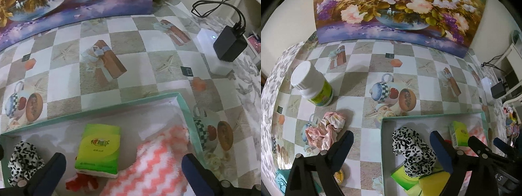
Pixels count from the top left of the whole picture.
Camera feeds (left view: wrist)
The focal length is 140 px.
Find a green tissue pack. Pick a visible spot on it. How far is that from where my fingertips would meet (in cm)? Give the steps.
Where the fingertips would meet: at (123, 151), depth ≈ 12.9 cm
Green tissue pack: at (99, 148), depth ≈ 15.1 cm
Forward = object depth − fingertip depth = 15.1 − 12.9 = 2.2 cm
Right of the fingertips ≈ -2.6 cm
Down from the fingertips ≈ 0.3 cm
Distance = √(forward² + right² + down²) = √(2.2² + (-2.6)² + 0.3²) = 3.4 cm
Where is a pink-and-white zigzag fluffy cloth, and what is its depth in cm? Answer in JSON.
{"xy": [142, 182], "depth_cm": 12.8}
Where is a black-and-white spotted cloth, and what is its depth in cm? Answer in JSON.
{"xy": [23, 159], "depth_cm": 14.5}
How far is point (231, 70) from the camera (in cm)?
23.8
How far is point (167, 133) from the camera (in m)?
0.174
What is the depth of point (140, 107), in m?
0.199
